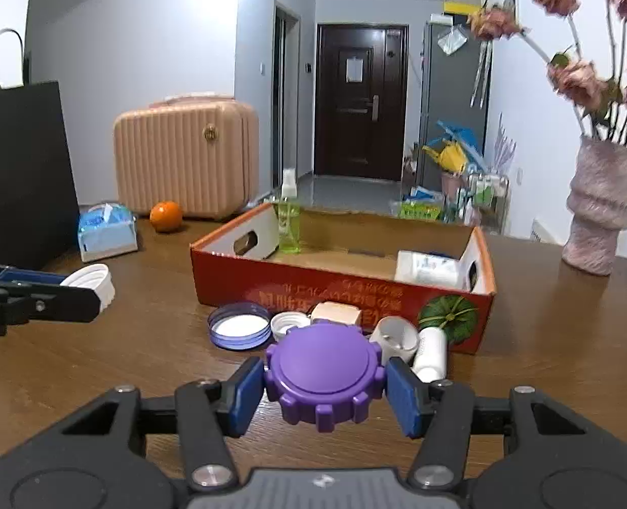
From this vantage point, how far off is the surface at column 59, row 269, in cm? Digits only.
51.4
Checking: how far is the purple notched lid near column 322, row 372 from the surface at column 316, row 175, in cm? Digits only.
492.9
Can you tell if the surface at column 199, row 447 is more than 9 centimeters away from the camera?
No.
Guess how far the purple notched lid near column 322, row 372 is from the lens. (in cm) Digits only.
12.5
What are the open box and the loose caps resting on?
A brown wooden table
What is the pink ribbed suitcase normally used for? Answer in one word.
Travel
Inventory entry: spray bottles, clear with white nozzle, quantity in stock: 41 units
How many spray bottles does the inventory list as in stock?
The inventory lists 41 units in stock.
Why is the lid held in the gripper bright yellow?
It's purple, not yellow.
